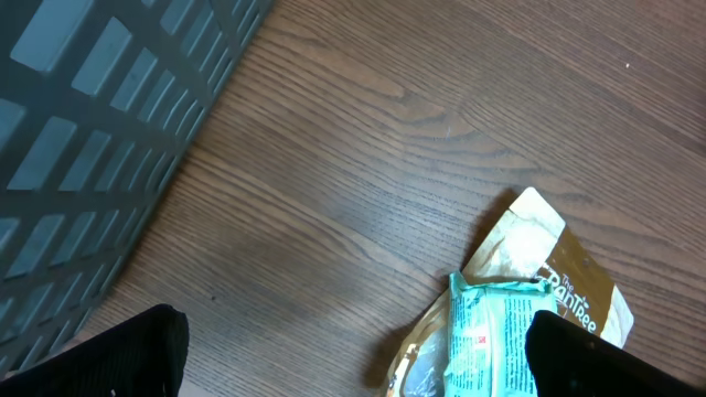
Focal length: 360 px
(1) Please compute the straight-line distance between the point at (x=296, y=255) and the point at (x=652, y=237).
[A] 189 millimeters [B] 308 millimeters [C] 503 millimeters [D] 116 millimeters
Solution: B
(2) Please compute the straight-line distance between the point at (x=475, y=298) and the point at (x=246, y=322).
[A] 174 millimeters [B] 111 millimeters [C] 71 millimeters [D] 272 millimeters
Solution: A
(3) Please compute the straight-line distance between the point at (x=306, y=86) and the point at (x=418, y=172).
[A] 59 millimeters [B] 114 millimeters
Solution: B
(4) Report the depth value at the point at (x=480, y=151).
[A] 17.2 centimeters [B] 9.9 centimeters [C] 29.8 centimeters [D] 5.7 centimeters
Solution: C
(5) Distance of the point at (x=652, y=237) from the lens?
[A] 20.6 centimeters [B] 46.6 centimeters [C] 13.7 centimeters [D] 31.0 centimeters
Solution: D
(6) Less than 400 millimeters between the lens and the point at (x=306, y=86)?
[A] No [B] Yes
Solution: B
